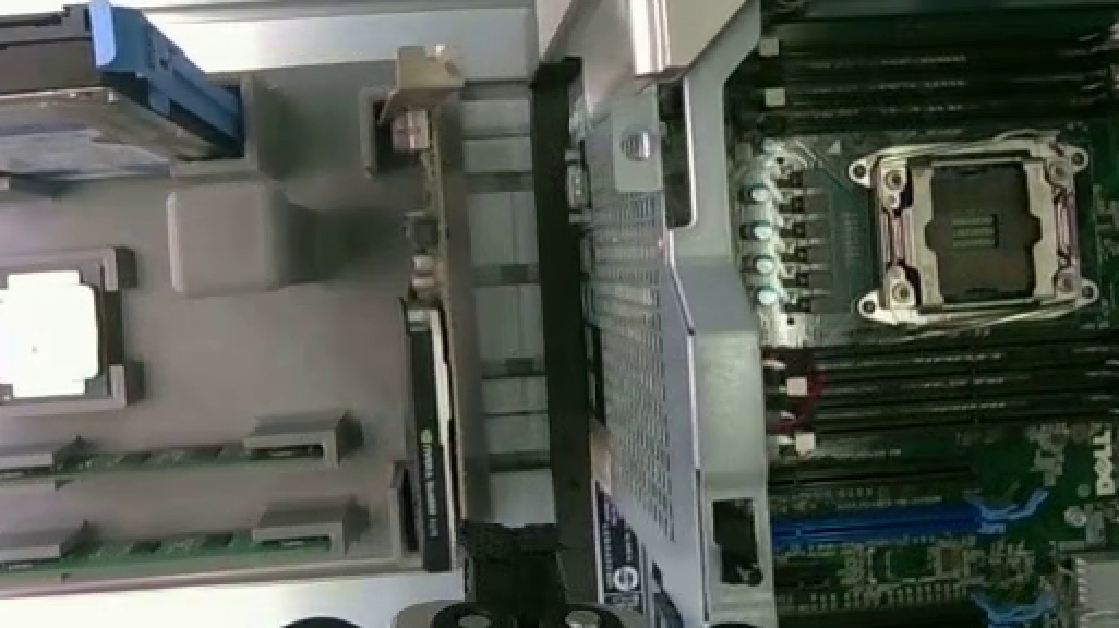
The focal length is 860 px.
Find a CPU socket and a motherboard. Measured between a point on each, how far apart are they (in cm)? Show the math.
CPU socket: pixel (976, 214), depth ≈ 35.2 cm
Motherboard: pixel (952, 177), depth ≈ 35.2 cm
Gap in the image plane ≈ 1.8 cm
Depth gap = 35.2 − 35.2 = 0.0 cm
Total distance = √(gap in the image plane² + depth gap²) = √(1.8² + 0.0²) = 1.8 cm
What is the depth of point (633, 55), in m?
0.21
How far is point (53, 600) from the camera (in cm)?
36.0
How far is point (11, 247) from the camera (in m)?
0.35
